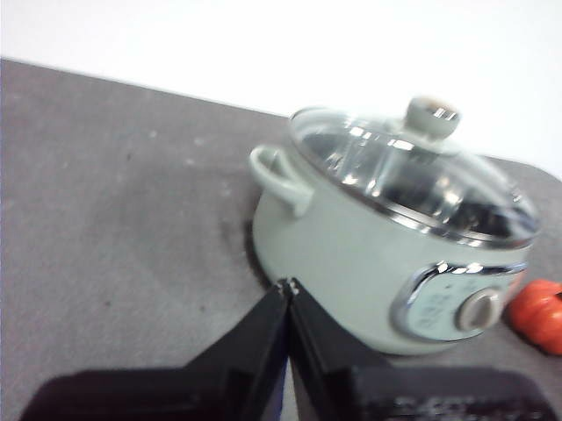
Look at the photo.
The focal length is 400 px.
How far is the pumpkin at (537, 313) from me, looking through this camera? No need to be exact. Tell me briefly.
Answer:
The pumpkin at (537, 313) is at a depth of 42 cm.
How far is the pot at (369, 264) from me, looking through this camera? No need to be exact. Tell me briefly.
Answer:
The pot at (369, 264) is at a depth of 29 cm.
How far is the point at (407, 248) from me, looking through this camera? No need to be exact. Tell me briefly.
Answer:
The point at (407, 248) is at a depth of 28 cm.
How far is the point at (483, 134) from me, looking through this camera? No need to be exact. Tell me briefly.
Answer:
The point at (483, 134) is at a depth of 104 cm.
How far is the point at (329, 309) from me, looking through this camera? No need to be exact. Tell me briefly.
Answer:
The point at (329, 309) is at a depth of 32 cm.
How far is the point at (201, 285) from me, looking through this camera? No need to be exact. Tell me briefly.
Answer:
The point at (201, 285) is at a depth of 36 cm.
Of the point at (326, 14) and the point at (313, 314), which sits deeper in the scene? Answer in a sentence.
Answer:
Depth comparison of the point at (326, 14) and the point at (313, 314): the farther is the point at (326, 14).
